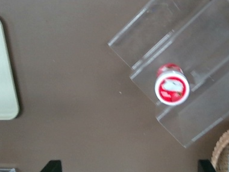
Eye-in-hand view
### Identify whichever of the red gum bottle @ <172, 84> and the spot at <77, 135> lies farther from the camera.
I'd go with the spot at <77, 135>.

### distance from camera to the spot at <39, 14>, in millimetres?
About 549 mm.

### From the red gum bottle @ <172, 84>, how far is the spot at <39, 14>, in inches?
Looks like 14.1 in.

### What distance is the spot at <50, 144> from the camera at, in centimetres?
Its depth is about 64.9 cm.

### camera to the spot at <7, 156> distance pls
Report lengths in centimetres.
About 68.6 cm.

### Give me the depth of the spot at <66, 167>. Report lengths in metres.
It's 0.662 m away.

